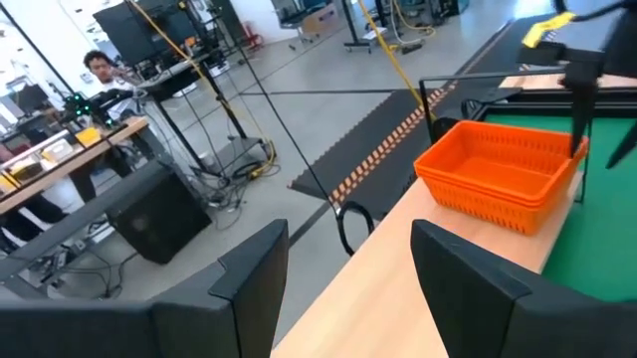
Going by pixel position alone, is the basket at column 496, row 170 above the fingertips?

Yes.

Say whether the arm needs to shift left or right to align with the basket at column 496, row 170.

I'm going with right.

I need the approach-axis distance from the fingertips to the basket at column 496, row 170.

Around 32.3 centimeters forward.

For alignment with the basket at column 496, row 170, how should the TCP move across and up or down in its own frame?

Move 22.9 centimeters right and 8.0 centimeters down.

